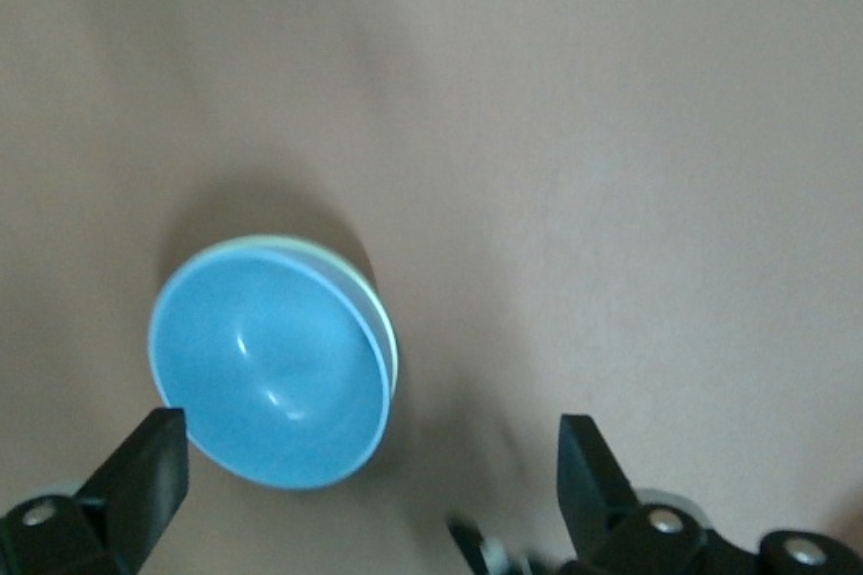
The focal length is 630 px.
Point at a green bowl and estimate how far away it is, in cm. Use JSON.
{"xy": [381, 336], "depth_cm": 34.3}
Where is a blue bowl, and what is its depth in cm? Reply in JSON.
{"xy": [274, 377], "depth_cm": 37.6}
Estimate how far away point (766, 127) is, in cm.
34.6
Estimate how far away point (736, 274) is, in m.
0.364
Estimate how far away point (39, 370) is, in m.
0.400
